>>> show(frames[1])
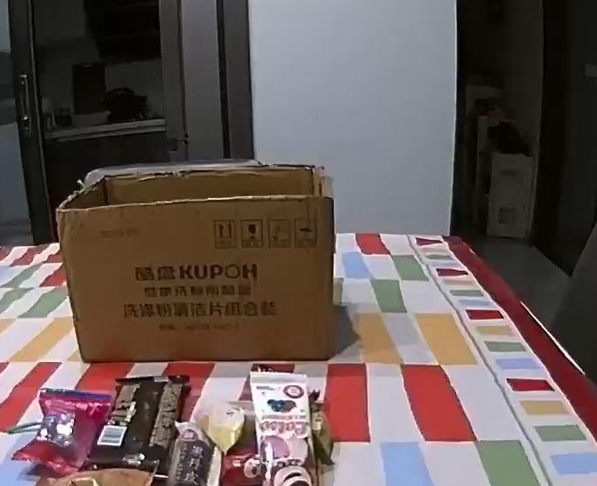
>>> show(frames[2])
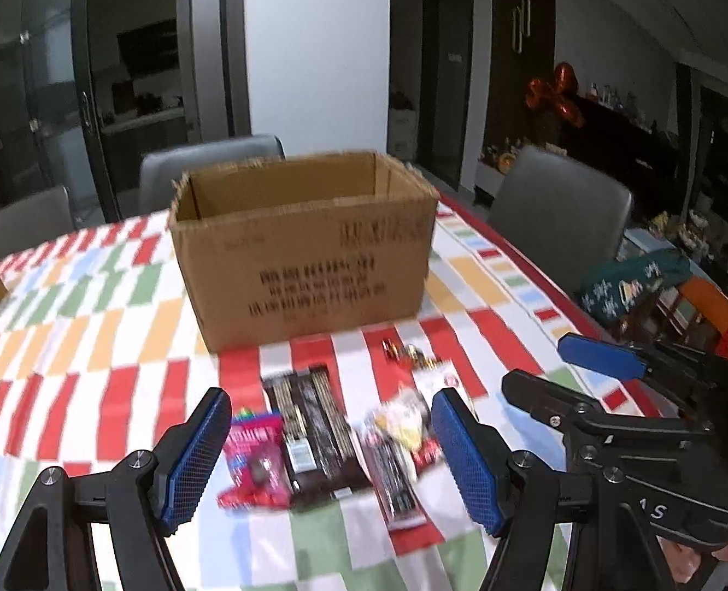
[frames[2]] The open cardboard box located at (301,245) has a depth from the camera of 0.27 m.
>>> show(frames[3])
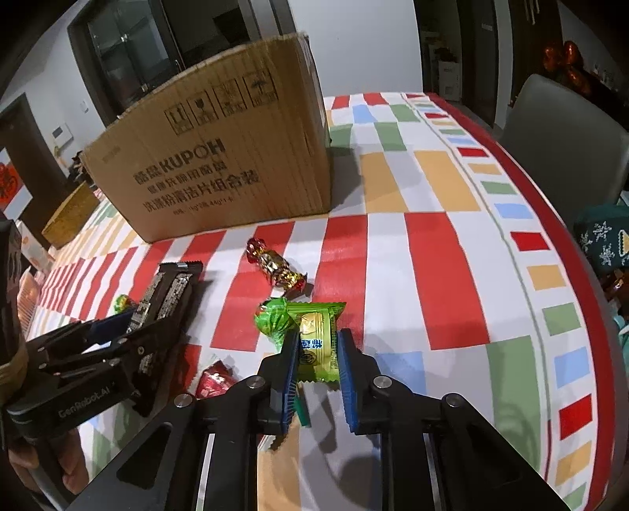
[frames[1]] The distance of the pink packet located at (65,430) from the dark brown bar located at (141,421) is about 0.06 m.
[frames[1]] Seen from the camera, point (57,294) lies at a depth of 0.67 m.
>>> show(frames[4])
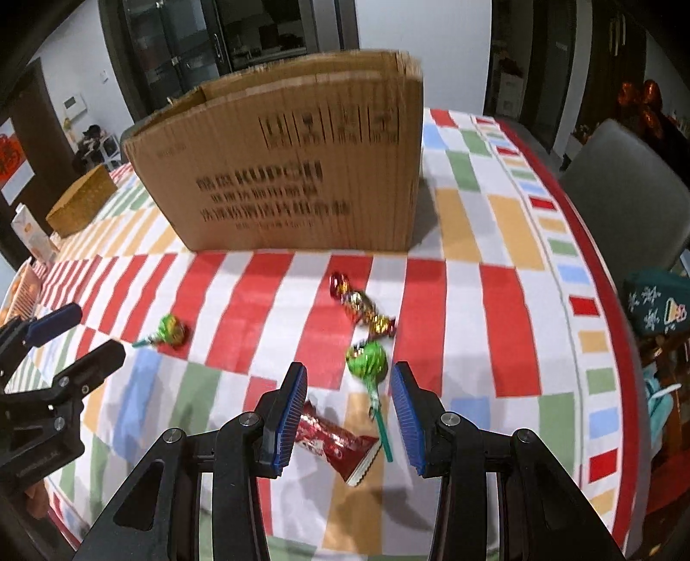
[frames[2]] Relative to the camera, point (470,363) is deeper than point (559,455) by 0.09 m.
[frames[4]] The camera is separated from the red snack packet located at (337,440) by 0.14 m.
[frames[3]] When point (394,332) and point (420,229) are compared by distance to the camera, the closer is point (394,332).
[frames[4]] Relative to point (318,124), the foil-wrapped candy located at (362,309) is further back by 0.05 m.
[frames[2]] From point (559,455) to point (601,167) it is 2.95 m.
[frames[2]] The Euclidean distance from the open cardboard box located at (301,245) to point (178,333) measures 0.19 m.
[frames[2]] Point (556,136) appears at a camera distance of 2.24 m.
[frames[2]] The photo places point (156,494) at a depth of 0.06 m.
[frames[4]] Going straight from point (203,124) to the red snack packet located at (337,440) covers 0.21 m.
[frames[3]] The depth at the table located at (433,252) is 0.16 m.
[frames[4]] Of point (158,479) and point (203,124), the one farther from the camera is point (203,124).
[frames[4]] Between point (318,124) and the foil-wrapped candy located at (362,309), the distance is 0.12 m.
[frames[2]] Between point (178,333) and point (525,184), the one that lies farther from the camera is point (525,184).
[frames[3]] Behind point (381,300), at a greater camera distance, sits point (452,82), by 1.94 m.
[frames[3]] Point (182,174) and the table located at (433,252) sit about 0.21 m from each other.
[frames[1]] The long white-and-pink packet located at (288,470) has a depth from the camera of 0.31 m.
